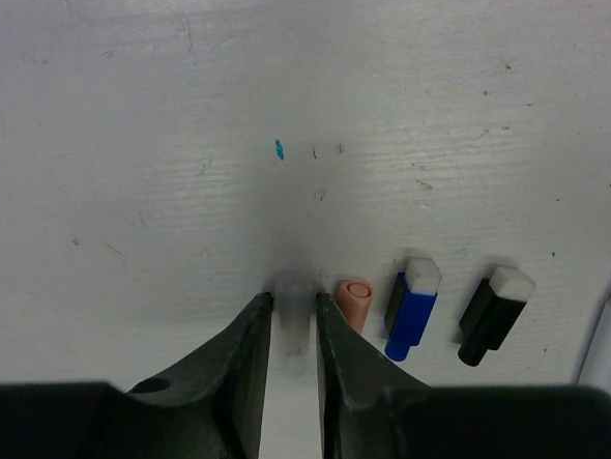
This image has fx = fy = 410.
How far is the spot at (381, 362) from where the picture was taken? 8.3 cm
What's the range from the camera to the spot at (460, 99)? 11.5 cm
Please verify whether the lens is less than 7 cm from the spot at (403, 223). No
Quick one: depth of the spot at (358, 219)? 13.4 cm
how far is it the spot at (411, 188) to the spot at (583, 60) 5.9 cm
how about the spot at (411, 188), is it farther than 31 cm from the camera No
